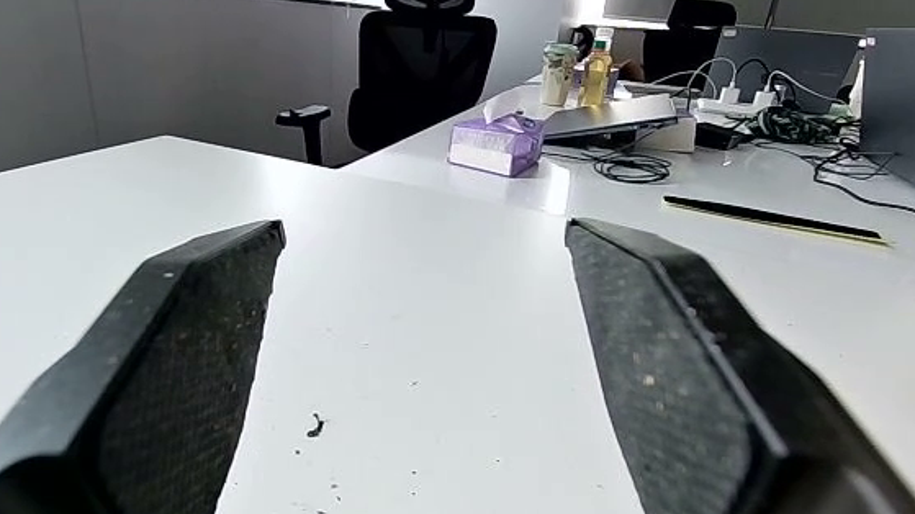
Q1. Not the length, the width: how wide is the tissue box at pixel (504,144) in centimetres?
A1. About 6.8 centimeters.

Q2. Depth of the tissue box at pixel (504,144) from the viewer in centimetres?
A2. About 63.7 centimeters.

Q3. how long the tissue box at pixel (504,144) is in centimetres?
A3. About 12.5 centimeters.

